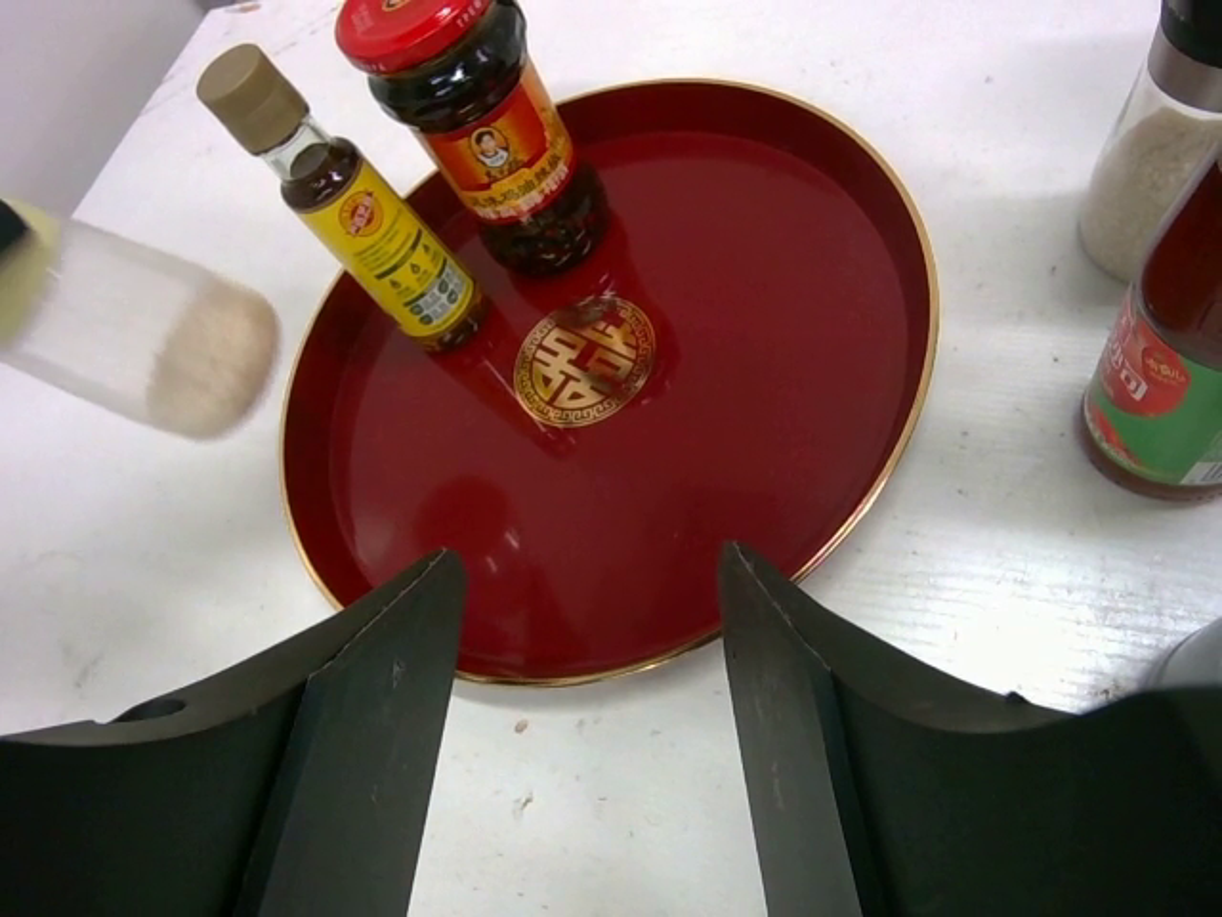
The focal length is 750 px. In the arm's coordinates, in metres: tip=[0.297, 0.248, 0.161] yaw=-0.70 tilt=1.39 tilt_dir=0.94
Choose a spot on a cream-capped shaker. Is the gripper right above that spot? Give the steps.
Cream-capped shaker: pixel (144, 344)
Spot straight below the gripper: (741, 700)
Error right in the picture: about -0.156 m
Error up in the picture: about 0.097 m
Picture right, in the arm's axes = (cos(yaw), sin(yaw)) = (cos(-0.70), sin(-0.70)) = (0.765, -0.644)
Picture up, in the arm's axes = (-sin(yaw), cos(yaw)) = (0.644, 0.765)
Move = error right * picture right + error up * picture up = -0.156 * (0.765, -0.644) + 0.097 * (0.644, 0.765) = (-0.057, 0.175) m
New position = tip + move = (0.297, 0.248) + (-0.057, 0.175) = (0.240, 0.423) m
Length of the move = sqrt((-0.057)^2 + 0.175^2) = 0.184 m
Lined up (within 0.02 m)? 0.184 >= 0.02, so no
